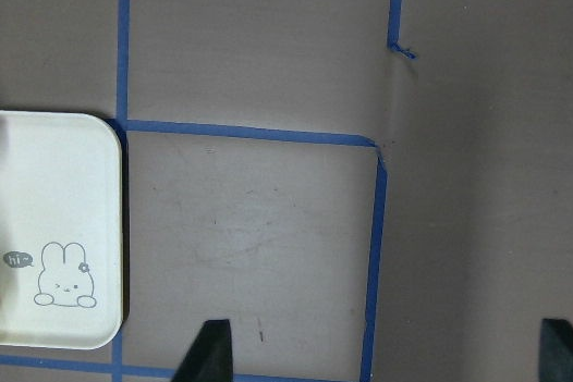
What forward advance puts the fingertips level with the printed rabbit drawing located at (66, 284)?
Looks like 30.7 centimetres.
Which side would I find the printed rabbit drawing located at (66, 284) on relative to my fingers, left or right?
Left, that's it.
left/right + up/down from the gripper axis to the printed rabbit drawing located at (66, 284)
Move the gripper 28.5 centimetres to the left and 10.8 centimetres down.
